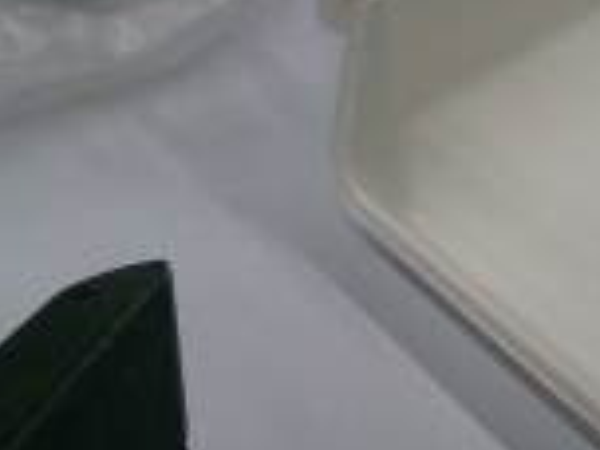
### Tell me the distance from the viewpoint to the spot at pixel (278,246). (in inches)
10.5 in.

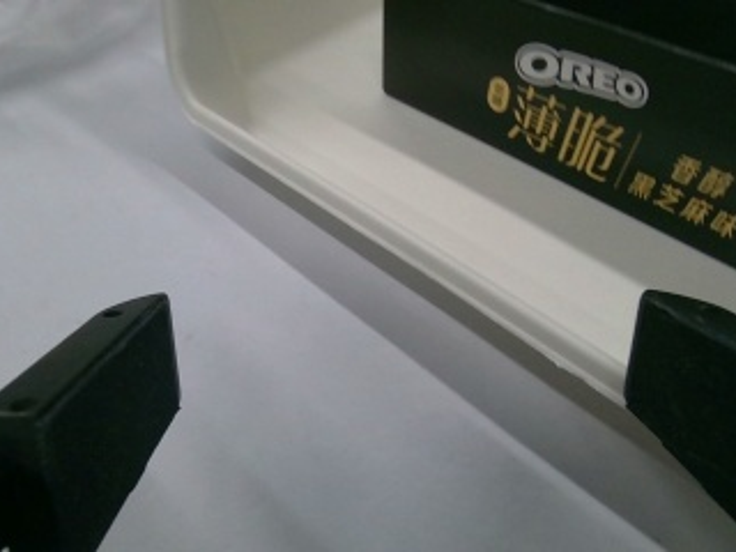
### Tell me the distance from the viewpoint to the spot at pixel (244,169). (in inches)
7.3 in.

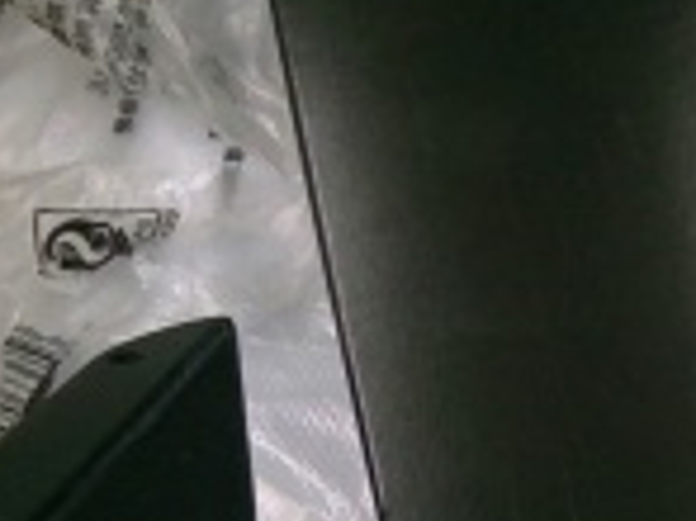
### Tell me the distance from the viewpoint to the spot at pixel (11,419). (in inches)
6.4 in.

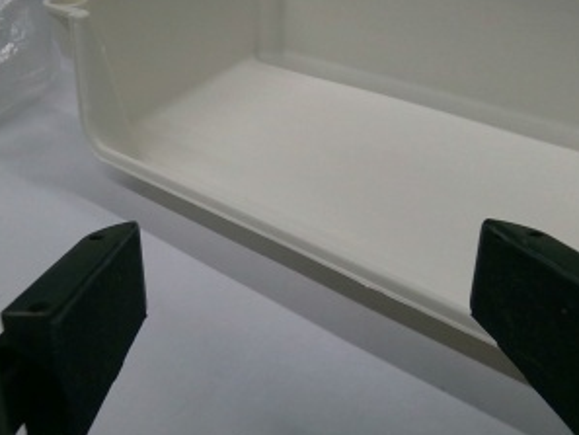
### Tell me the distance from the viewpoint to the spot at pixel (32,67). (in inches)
8.9 in.

